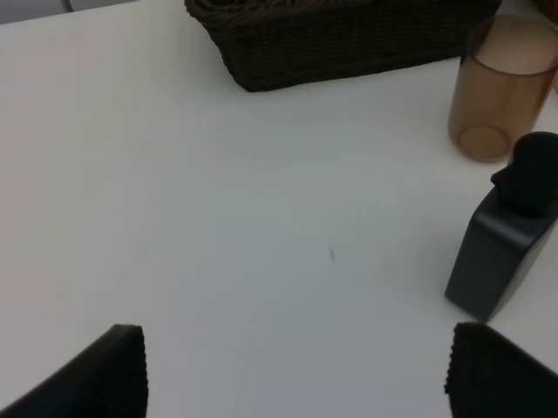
Compute the norm of the vector from the pump bottle near [506, 245] to the dark basket near [340, 39].
25.3 centimetres
Give me the range from the camera to the dark basket near [340, 39].
45.8 centimetres
Quick check: how far is point [186, 213] from point [14, 153]?
16.6 centimetres
Does the pump bottle near [506, 245] appear closer to the camera than point [131, 80] in this picture?
yes
